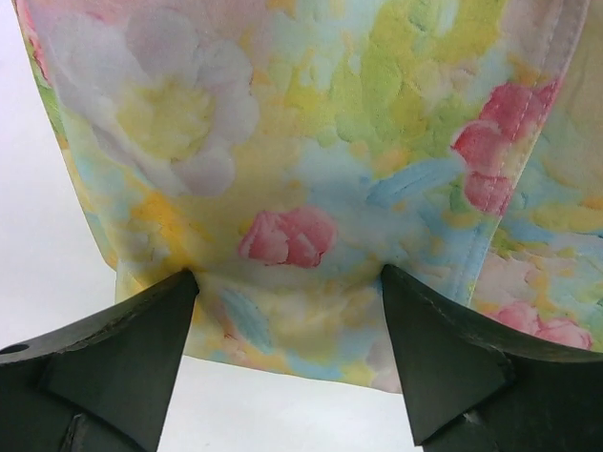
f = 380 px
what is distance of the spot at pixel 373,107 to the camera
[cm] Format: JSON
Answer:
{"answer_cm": 11.2}
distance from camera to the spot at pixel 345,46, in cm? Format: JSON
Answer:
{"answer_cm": 10.6}
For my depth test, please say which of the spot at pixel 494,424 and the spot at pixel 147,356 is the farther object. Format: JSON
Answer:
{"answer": "spot at pixel 147,356"}
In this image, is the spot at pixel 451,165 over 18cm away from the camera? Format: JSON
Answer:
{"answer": false}
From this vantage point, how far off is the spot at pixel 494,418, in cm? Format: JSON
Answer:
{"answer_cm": 6.5}
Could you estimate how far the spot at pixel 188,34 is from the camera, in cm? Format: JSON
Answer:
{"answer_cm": 10.3}
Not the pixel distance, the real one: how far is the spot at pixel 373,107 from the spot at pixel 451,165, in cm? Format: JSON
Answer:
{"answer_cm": 3.1}
